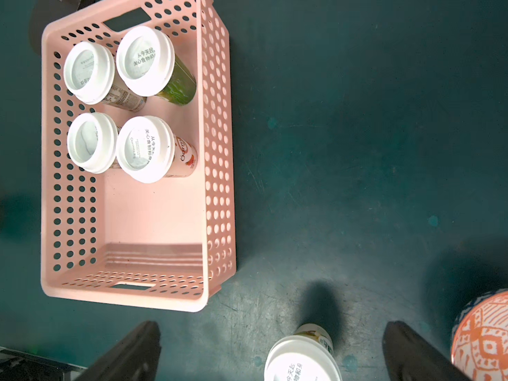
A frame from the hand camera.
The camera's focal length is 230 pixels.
Would the yogurt cup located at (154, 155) sit on the left once the photo is rotated through 180 degrees?
Options: no | yes
Answer: no
To drag the lid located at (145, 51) toward the middle of the image, which side of it do you hold, right or left?
Options: right | left
Answer: right
Turning the picture 90 degrees anticlockwise into portrait, which half would hold the lid, the bottom or top?
Options: bottom | top
Answer: bottom
